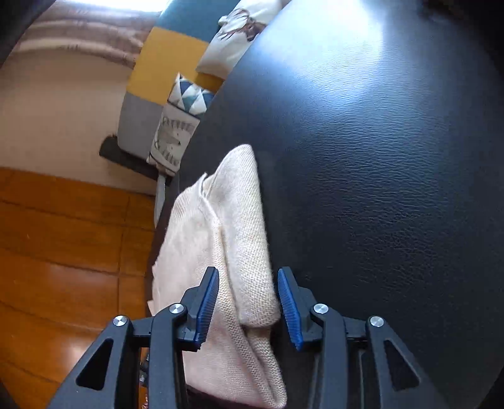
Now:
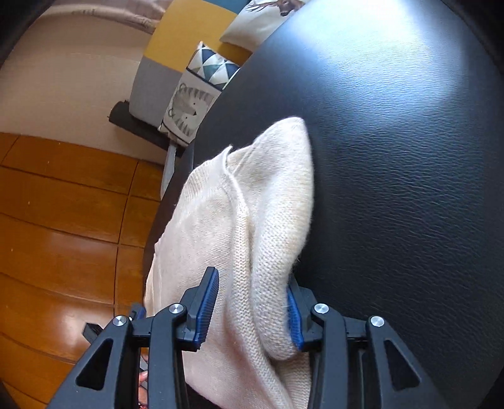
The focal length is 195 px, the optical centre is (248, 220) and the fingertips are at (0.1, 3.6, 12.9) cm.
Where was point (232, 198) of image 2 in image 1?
[206, 216]
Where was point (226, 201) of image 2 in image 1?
[202, 219]
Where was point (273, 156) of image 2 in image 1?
[229, 178]
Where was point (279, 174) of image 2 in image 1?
[233, 191]
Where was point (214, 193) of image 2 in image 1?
[193, 214]
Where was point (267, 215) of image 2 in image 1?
[232, 224]
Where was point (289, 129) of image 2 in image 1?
[239, 155]
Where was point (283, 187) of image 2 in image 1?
[237, 200]
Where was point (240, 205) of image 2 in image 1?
[213, 219]
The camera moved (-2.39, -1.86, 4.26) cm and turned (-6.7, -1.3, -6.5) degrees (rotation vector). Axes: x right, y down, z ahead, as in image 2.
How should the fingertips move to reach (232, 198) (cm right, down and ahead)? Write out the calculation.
Same point in image 1: (206, 216)
Lens distortion: small
Without the rotation = (206, 216) rotated by (6.7, 1.3, 6.5) degrees = (212, 189)
Shift in x = 212 − 232 = -20 px
Pixels from centre = 212 − 248 = -36 px
Depth = (focal length × move right − pixels from centre × move ahead) / shift = (195 × (-2.39) − (-36) × 4.26) / (-20) = (-466.05 − (-153.36)) / (-20) = -312.69 / (-20) = 15.6 cm
Right of the camera = (x − centre x) × depth / focal length = (232 − 248) × 15.6 / 195 = -1.3 cm
Down from the camera = (y − centre y) × depth / focal length = (198 − 220) × 15.6 / 195 = -1.8 cm
Offset = (right, down, depth) − fingertips = (-1.3, -1.8, 15.6) − (0.1, 3.6, 12.9) = (-1.4, -5.4, 2.7) cm
Between the fingers? no
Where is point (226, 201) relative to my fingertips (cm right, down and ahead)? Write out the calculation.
Same point in image 1: (202, 219)
Lens distortion: small
Without the rotation = (202, 219) rotated by (6.7, 1.3, 6.5) degrees = (208, 191)
Shift in x = 208 − 226 = -18 px
Pixels from centre = 208 − 248 = -40 px
Depth = (focal length × move right − pixels from centre × move ahead) / shift = (195 × (-2.39) − (-40) × 4.26) / (-18) = (-466.05 − (-170.4)) / (-18) = -295.65 / (-18) = 16.4 cm
Right of the camera = (x − centre x) × depth / focal length = (226 − 248) × 16.4 / 195 = -1.9 cm
Down from the camera = (y − centre y) × depth / focal length = (201 − 220) × 16.4 / 195 = -1.6 cm
Offset = (right, down, depth) − fingertips = (-1.9, -1.6, 16.4) − (0.1, 3.6, 12.9) = (-2.0, -5.2, 3.5) cm
Between the fingers? no
